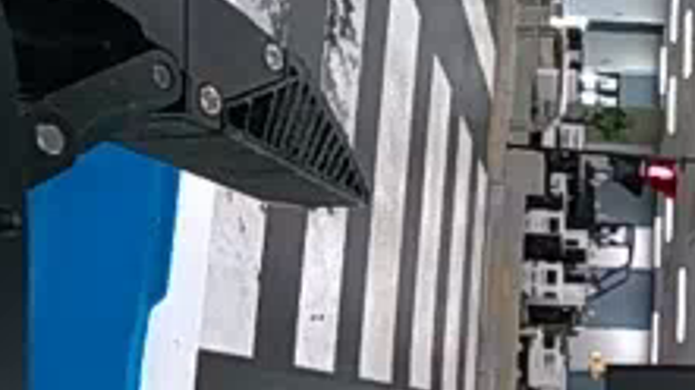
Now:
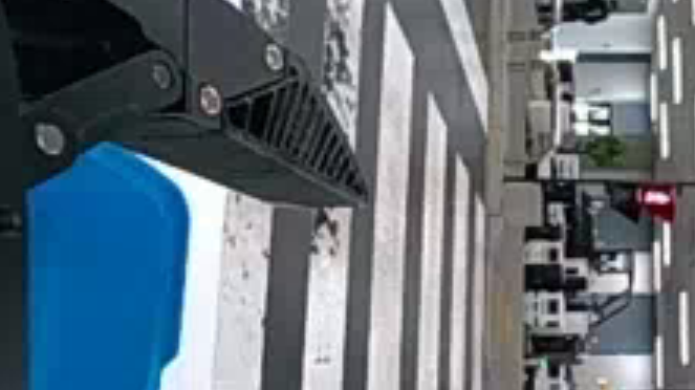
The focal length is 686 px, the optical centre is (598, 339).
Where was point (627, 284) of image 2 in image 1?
[626, 258]
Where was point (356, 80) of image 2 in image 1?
[361, 37]
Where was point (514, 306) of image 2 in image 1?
[512, 275]
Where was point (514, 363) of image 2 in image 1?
[509, 331]
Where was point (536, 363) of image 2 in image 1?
[532, 333]
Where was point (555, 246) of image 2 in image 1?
[555, 217]
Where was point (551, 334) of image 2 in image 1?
[548, 305]
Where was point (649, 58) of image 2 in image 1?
[660, 29]
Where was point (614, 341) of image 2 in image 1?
[611, 314]
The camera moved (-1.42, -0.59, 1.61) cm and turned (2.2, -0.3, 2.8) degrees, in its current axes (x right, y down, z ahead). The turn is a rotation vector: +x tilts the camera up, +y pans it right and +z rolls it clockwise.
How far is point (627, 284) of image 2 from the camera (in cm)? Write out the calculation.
Same point in image 1: (626, 258)
Lens distortion: small
Corrected for the turn = (626, 258) rotated by (-2.2, 0.3, -2.8) degrees = (626, 283)
Disparity in x = 626 - 627 = -1 px, too small to triangulate
Depth ~ 988.2 cm
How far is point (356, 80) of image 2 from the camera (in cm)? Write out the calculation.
Same point in image 1: (361, 37)
Lens distortion: small
Corrected for the turn = (361, 37) rotated by (-2.2, 0.3, -2.8) degrees = (355, 80)
Disparity in x = 355 - 356 = -1 px, too small to triangulate
Depth ~ 315.2 cm
